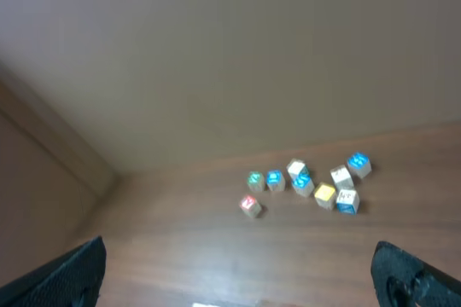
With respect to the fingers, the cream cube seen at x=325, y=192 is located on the right.
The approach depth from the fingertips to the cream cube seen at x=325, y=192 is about 14.3 inches.
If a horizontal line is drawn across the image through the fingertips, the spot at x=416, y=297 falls below it.
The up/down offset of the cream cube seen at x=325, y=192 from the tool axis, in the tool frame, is 8.2 inches down.
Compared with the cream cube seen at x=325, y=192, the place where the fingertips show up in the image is lower.
